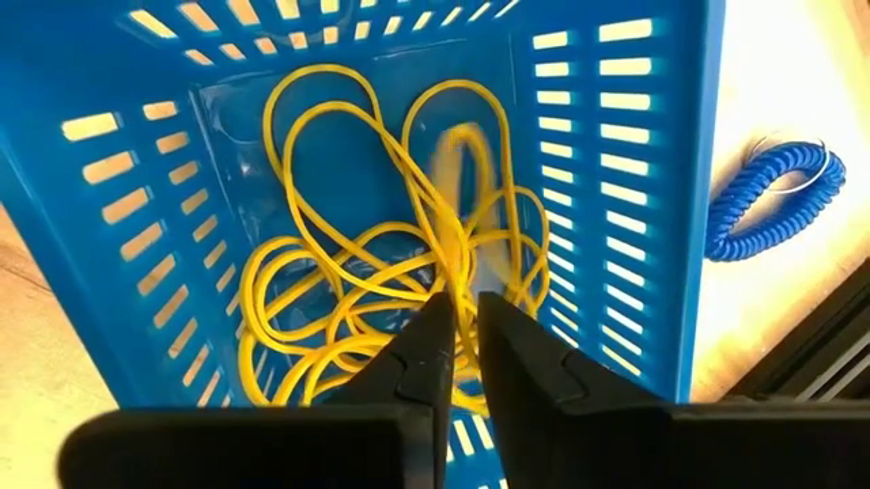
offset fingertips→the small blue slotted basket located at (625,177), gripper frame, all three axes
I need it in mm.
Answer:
right 34 millimeters, up 33 millimeters and forward 6 millimeters
